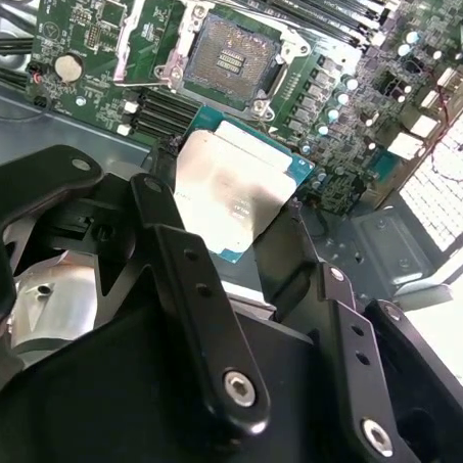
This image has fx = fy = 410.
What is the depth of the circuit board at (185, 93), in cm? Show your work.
Real span ~ 30.5 cm
Opposite edges: (28, 93), (414, 93)
Span in the image = 414 - 28 = 386 px
Distance = focal length * real span / span in the image = 410 * 30.5 / 386 = 32.4 cm
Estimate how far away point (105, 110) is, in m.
0.332
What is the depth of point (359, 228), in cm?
31.9
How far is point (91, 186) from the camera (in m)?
0.104
